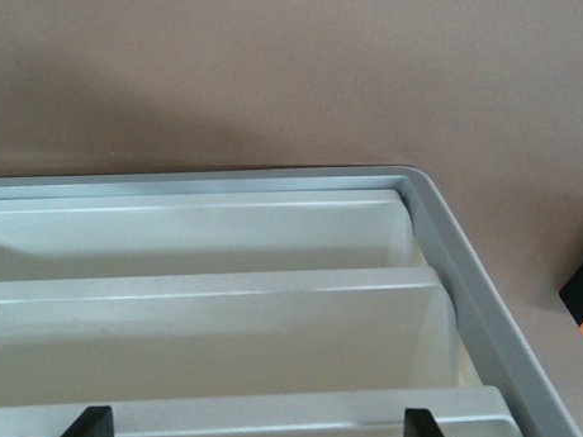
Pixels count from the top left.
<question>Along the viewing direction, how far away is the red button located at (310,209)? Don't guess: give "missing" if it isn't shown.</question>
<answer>missing</answer>
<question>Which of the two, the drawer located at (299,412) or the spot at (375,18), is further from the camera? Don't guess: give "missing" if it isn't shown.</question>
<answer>The spot at (375,18)</answer>
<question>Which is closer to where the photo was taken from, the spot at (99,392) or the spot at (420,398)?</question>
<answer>The spot at (420,398)</answer>
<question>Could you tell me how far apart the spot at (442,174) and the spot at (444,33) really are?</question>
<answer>3.1 inches</answer>
